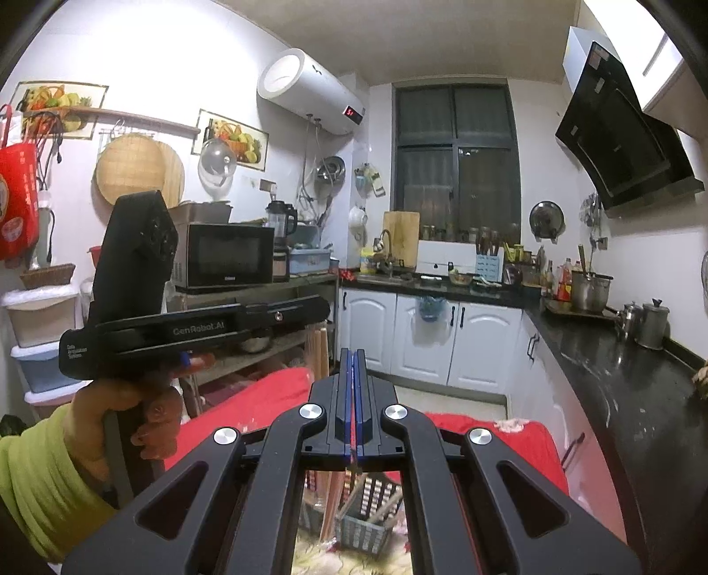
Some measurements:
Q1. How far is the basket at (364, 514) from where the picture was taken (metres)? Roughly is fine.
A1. roughly 0.3 meters

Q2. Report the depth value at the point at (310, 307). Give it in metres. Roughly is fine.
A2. roughly 0.2 meters

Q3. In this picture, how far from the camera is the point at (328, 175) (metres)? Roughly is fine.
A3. roughly 2.0 meters

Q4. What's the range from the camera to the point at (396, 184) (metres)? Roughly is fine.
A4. roughly 2.4 meters

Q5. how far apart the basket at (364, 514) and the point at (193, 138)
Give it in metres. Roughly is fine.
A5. roughly 1.7 meters

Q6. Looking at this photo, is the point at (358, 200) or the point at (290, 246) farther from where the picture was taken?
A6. the point at (358, 200)

